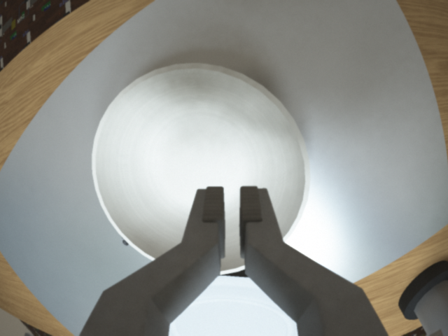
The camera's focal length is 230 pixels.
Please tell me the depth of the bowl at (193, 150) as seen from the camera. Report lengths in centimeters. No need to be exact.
I'd estimate 15 centimeters.
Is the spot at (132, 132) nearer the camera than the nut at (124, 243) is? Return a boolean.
true
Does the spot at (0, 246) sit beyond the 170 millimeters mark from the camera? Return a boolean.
true
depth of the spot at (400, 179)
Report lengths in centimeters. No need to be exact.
Close to 15 centimeters.
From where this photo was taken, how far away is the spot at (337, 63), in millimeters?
130 millimeters or so.
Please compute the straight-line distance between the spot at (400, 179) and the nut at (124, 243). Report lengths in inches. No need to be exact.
Around 10 inches, point to point.
